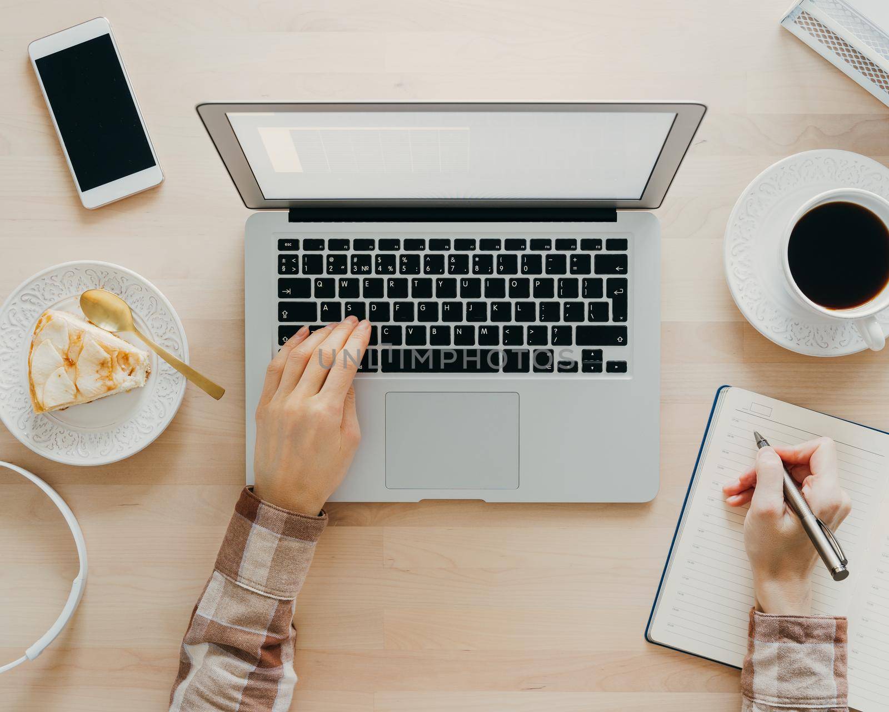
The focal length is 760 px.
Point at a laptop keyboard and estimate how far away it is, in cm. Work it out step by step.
Pixel: (466, 302)
Endpoints: (279, 286), (629, 312)
Span in the image = √((629 − 279)² + (312 − 286)²) = 351 px
Physical span ≈ 26.6 cm
Distance from the camera = focal length × physical span / span in the image = 760 × 26.6 / 351 = 57.6 cm
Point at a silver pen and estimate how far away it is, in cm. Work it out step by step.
Pixel: (812, 523)
Endpoints: (755, 431), (845, 577)
Span in the image = √((845 − 755)² + (577 − 431)²) = 172 px
Physical span ≈ 12.5 cm
Distance from the camera = focal length × physical span / span in the image = 760 × 12.5 / 172 = 55.2 cm
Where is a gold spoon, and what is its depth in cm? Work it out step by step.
Pixel: (123, 321)
Endpoints: (84, 293), (220, 396)
Span in the image = √((220 − 84)² + (396 − 293)²) = 171 px
Physical span ≈ 13.0 cm
Distance from the camera = focal length × physical span / span in the image = 760 × 13.0 / 171 = 57.8 cm
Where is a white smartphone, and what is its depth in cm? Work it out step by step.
Pixel: (95, 113)
Endpoints: (65, 29), (125, 197)
Span in the image = √((125 − 65)² + (197 − 29)²) = 178 px
Physical span ≈ 14.2 cm
Distance from the camera = focal length × physical span / span in the image = 760 × 14.2 / 178 = 60.6 cm
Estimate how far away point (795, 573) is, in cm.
57.4
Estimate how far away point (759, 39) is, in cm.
61.5
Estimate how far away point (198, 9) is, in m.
0.613
